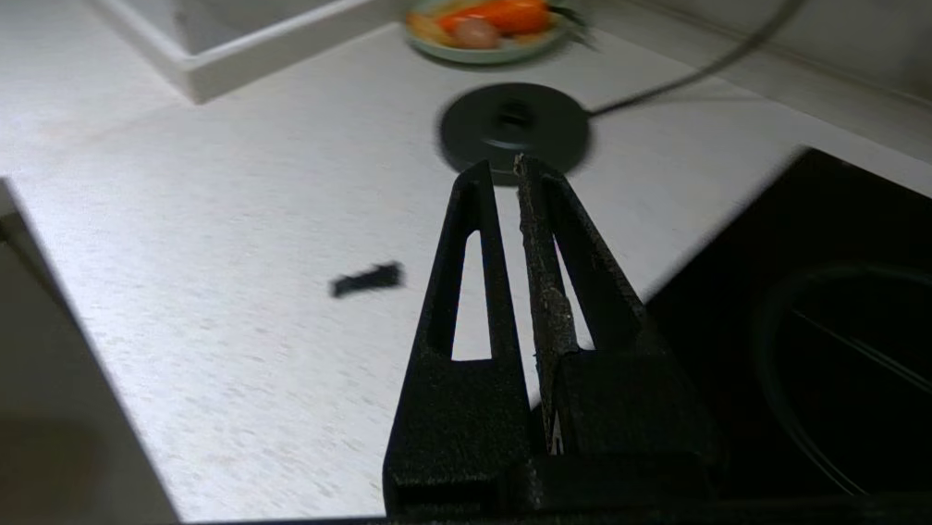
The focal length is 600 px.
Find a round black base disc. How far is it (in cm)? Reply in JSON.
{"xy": [512, 118], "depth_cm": 53.0}
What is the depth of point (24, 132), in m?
0.57
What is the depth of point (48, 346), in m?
0.64
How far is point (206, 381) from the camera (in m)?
0.37
